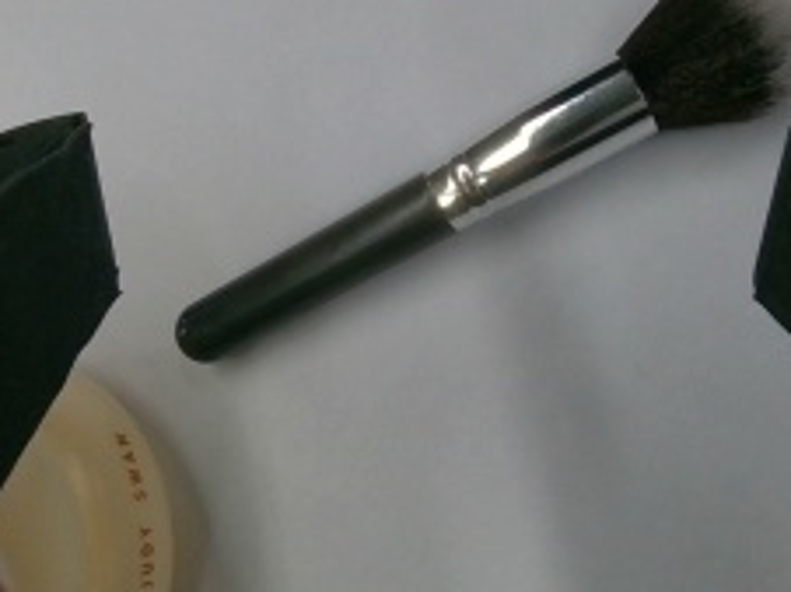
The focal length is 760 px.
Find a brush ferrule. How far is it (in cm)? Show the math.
Location: (589, 120)
Opposite edges: (440, 200), (641, 93)
Apparent size = √((641 − 440)² + (200 − 93)²) = 228 px
True size ≈ 5.0 cm
Depth = focal length × true size ÷ apparent size = 760 × 5.0 ÷ 228 = 16.7 cm
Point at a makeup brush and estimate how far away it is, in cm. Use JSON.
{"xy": [719, 54], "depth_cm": 15.4}
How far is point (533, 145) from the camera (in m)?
0.170
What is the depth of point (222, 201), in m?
0.217
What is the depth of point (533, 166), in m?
0.171
